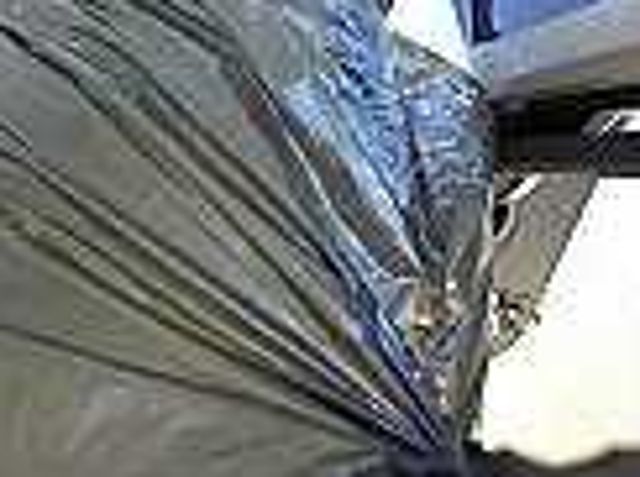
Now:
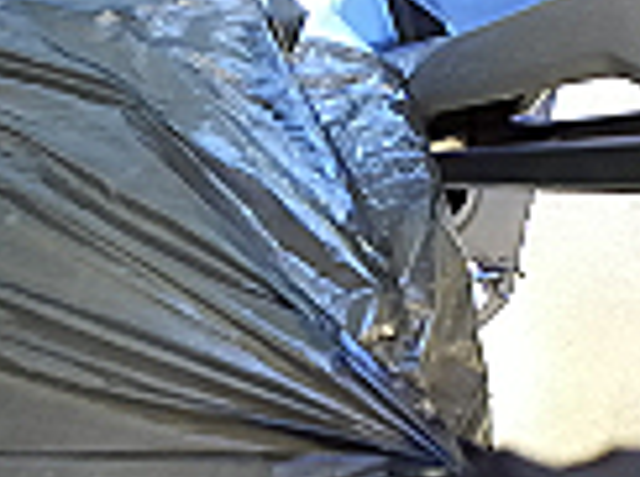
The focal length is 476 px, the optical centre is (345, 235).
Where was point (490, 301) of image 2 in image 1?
[502, 336]
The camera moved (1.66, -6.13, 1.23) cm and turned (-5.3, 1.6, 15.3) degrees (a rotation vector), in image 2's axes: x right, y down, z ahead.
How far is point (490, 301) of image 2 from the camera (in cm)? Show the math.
Same point in image 1: (502, 336)
Lens distortion: small
With the camera's turn undone = (502, 336) rotated by (5.3, -1.6, -15.3) degrees = (501, 248)
Disparity in y = 248 - 301 = -53 px
Pixels from centre = 248 - 235 = 13 px
Depth = (focal length * move down - pixels from centre * move ahead) / disparity = (476 * (-6.13) - 13 * 1.23) / (-53) = (-2917.88 - 15.99) / (-53) = -2933.87 / (-53) = 55.4 cm
